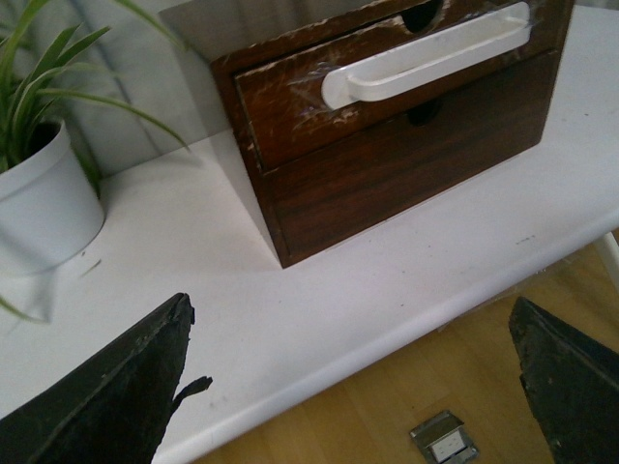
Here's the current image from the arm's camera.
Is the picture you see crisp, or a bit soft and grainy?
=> A bit soft and grainy
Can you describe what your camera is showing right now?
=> A small dark wooden drawer unit with a white handle stands on a white surface beside a green plant in a white pot, with a wooden floor below and dark gripper fingers at the lower edges.
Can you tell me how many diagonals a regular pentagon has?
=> A regular pentagon has five diagonals.
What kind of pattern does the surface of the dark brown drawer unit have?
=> Wood grain
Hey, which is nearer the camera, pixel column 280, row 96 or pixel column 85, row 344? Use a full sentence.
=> Between pixel column 280, row 96 and pixel column 85, row 344, the one more in the foreground is pixel column 280, row 96.
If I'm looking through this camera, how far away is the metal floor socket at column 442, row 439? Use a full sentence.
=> As far as I can tell, the metal floor socket at column 442, row 439 is 87.3 centimeters from the camera.
